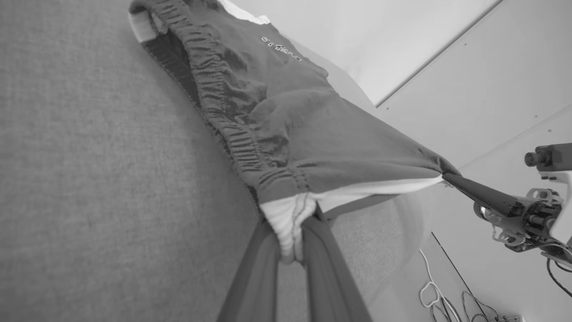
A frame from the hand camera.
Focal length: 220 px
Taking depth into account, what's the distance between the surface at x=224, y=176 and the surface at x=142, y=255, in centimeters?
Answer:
6.0 centimeters or so.
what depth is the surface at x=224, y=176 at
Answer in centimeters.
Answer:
14.3 centimeters or so.
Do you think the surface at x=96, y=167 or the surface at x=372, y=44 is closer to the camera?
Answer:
The surface at x=96, y=167 is closer to the camera.
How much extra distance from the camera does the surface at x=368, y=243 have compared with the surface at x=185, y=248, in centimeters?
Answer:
Estimated 9.0 centimeters.
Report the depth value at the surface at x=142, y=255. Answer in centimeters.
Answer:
About 9.8 centimeters from the camera.
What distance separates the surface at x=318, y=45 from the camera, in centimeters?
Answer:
It's roughly 80.3 centimeters from the lens.
